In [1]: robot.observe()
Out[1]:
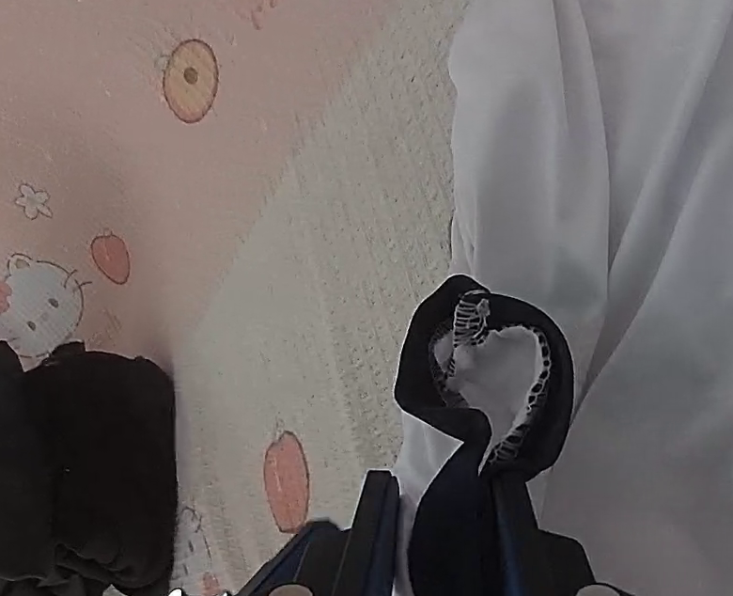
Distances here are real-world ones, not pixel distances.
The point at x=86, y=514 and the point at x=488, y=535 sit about 429 millimeters from each other.
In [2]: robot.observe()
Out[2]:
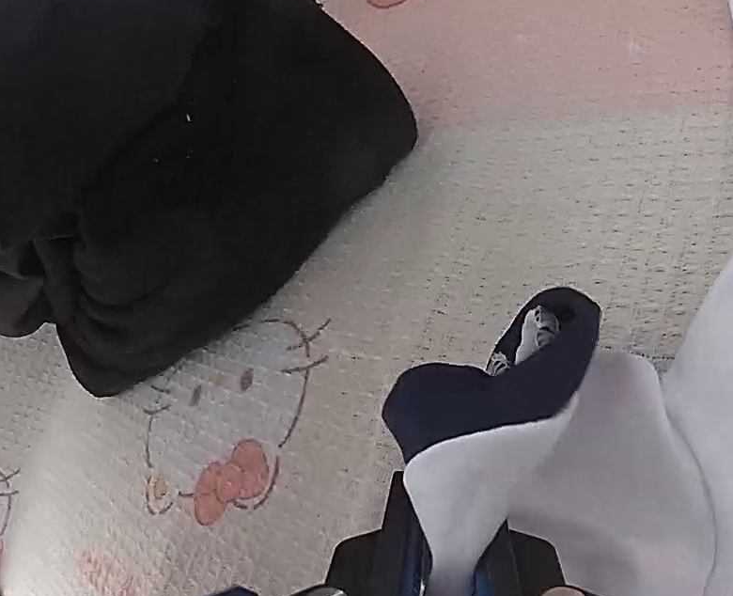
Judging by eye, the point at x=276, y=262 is 289 millimeters from the camera.
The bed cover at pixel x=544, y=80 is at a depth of 271 millimeters.
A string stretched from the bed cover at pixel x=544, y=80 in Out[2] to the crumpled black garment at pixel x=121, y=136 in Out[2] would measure 202 millimeters.
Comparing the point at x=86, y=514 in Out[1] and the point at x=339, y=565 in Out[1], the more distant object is the point at x=86, y=514 in Out[1].
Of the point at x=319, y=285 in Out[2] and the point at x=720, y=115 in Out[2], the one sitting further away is the point at x=319, y=285 in Out[2].
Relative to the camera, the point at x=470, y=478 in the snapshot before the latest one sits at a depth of 107 millimeters.
